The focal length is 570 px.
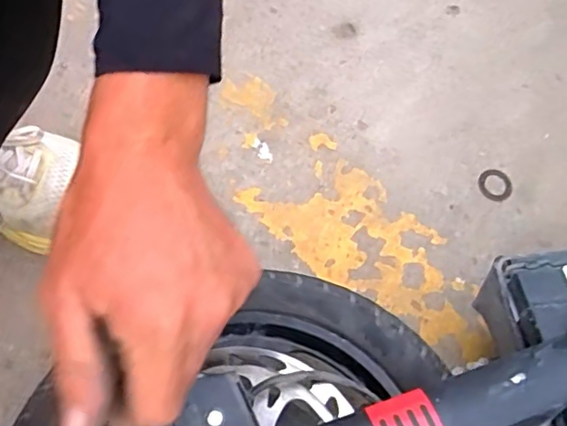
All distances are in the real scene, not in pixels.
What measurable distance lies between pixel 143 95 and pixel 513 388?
0.278 metres

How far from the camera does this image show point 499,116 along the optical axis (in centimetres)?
64.9

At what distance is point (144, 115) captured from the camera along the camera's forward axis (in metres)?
0.250

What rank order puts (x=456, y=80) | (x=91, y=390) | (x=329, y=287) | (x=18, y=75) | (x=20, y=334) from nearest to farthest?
(x=91, y=390) → (x=18, y=75) → (x=329, y=287) → (x=20, y=334) → (x=456, y=80)

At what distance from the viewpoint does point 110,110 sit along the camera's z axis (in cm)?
24.9

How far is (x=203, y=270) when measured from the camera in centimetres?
23.9

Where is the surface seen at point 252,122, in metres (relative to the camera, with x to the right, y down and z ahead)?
(-0.033, -0.098, 0.613)

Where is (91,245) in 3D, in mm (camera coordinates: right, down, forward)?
(-79, 13, 234)

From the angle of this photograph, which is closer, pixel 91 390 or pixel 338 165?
pixel 91 390

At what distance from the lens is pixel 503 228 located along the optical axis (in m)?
0.588

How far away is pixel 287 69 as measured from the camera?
2.122 feet

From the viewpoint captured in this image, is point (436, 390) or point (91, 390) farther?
point (436, 390)

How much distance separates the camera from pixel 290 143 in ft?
1.996

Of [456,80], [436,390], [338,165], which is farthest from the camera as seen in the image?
[456,80]

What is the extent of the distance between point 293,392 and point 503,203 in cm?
34.6

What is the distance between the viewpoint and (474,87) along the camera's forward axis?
2.166 feet

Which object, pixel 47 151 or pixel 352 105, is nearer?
pixel 47 151

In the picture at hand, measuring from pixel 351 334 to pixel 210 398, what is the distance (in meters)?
0.135

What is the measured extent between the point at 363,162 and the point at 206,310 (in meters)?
0.401

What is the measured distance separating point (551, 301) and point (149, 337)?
31.3cm

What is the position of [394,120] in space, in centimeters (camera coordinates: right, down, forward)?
(12.3, -10.3, 63.0)

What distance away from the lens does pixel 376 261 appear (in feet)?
1.853

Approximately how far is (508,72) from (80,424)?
24.38 inches
